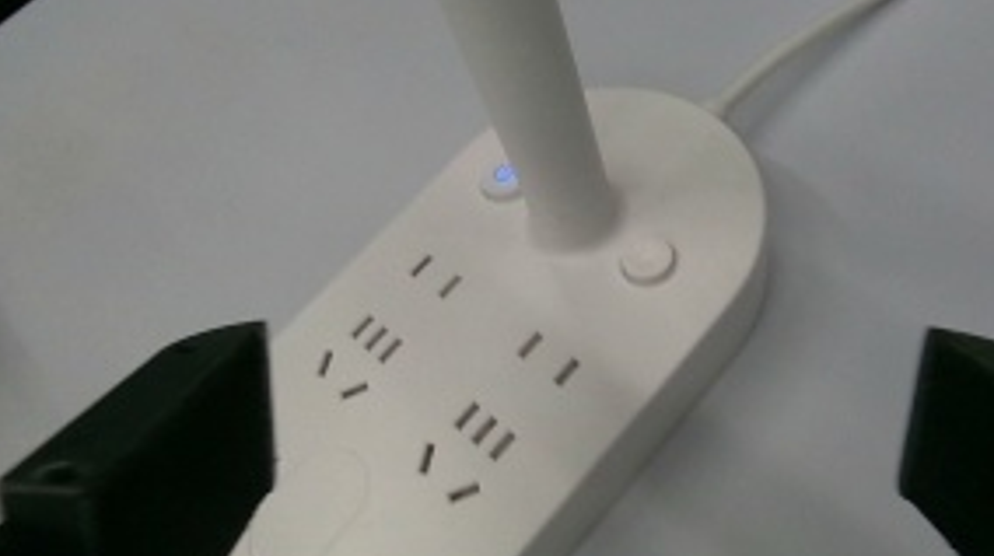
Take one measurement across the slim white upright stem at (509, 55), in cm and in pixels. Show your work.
True size ≈ 2.0 cm
Endpoints: (470, 72), (564, 33)
Size in the image = √((564 - 470)² + (72 - 33)²) = 102 px
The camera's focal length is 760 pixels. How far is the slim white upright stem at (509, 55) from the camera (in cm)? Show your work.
Distance = focal length · true size / size in the image = 760 · 2.0 / 102 = 14.9 cm
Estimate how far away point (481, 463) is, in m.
0.183
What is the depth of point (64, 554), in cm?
6.2
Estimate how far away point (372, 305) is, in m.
0.216
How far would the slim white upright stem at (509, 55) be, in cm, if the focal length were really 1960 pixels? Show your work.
Distance = focal length · true size / size in the image = 1960 · 2.0 / 102 = 38.4 cm
